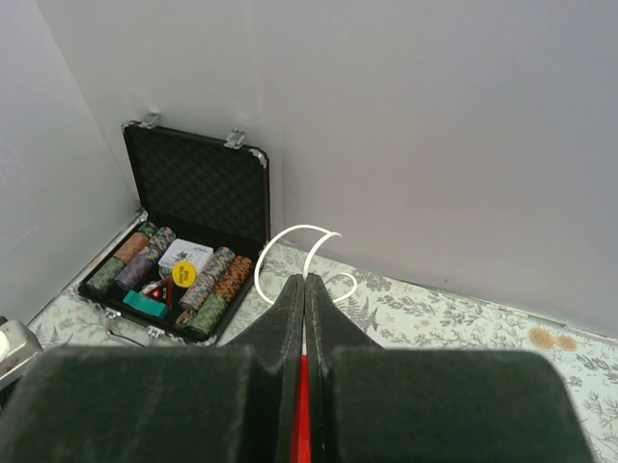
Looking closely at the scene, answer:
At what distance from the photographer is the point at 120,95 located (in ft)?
2.28

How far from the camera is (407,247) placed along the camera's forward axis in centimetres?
68.4

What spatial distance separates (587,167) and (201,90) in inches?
22.41

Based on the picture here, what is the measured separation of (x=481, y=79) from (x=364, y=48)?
0.484 feet

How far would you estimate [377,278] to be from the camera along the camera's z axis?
733 mm

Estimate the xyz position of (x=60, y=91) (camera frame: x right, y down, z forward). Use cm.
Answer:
(-45.1, -26.2, 67.9)

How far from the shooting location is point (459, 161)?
535 mm

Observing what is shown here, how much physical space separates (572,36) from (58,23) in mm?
743

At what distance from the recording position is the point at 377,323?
667mm

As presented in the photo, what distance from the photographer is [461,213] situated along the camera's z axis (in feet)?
1.95

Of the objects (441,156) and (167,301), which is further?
(167,301)

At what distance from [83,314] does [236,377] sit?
79.5 cm

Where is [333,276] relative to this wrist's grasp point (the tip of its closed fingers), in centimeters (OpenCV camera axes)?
(4.9, 6.0, 59.1)

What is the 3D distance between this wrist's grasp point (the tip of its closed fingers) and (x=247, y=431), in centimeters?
11.1

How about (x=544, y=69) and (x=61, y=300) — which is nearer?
(x=544, y=69)

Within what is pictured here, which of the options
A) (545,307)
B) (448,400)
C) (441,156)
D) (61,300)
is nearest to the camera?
(448,400)

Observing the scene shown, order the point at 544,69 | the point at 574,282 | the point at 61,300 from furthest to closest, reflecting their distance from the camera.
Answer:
the point at 61,300
the point at 574,282
the point at 544,69

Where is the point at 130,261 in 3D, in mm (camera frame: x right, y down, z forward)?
(-345, 51, 730)

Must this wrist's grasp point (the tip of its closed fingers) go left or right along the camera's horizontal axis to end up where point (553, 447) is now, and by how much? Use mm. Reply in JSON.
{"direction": "right", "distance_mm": 21}

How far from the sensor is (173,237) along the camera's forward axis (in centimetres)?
78.0

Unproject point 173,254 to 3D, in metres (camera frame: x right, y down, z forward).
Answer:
(-0.270, 0.037, 0.752)

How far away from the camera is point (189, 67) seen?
59.6 centimetres

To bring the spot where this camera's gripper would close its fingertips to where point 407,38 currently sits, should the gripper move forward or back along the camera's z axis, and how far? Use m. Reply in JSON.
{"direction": "forward", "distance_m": 0.300}

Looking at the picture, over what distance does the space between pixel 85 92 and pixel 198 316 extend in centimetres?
48.2

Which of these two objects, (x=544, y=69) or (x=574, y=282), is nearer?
(x=544, y=69)

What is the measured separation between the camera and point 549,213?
1.758ft

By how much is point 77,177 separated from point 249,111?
40.7 cm
